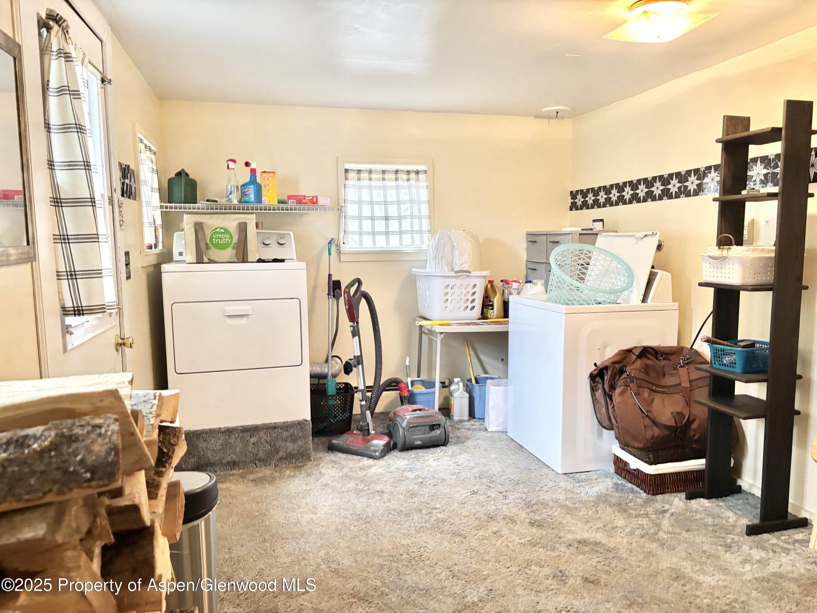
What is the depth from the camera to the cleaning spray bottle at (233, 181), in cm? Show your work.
Edge pixels: (232, 158), (232, 203)
Physical size parallel to the image plane ≈ 28.6 cm
Size in pixels = 203 − 158 = 45 px
Focal length ≈ 610 px
Distance from the camera = focal length × physical size ÷ size in pixels = 610 × 28.6 ÷ 45 = 387.7 cm
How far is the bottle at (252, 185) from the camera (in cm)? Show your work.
Edge pixels: (249, 161), (250, 203)
Physical size parallel to the image plane ≈ 27.3 cm
Size in pixels = √((250 − 249)² + (203 − 161)²) = 42 px
Distance from the camera = focal length × physical size ÷ size in pixels = 610 × 27.3 ÷ 42 = 396.5 cm
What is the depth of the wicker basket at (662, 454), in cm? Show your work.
Edge pixels: (621, 449), (705, 449)
Physical size parallel to the image plane ≈ 43.4 cm
Size in pixels = 705 − 621 = 84 px
Distance from the camera = focal length × physical size ÷ size in pixels = 610 × 43.4 ÷ 84 = 315.2 cm
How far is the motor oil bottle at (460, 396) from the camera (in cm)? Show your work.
Edge pixels: (458, 377), (460, 421)
Physical size parallel to the image plane ≈ 30.3 cm
Size in pixels = √((460 − 458)² + (421 − 377)²) = 44 px
Distance from the camera = focal length × physical size ÷ size in pixels = 610 × 30.3 ÷ 44 = 420.1 cm
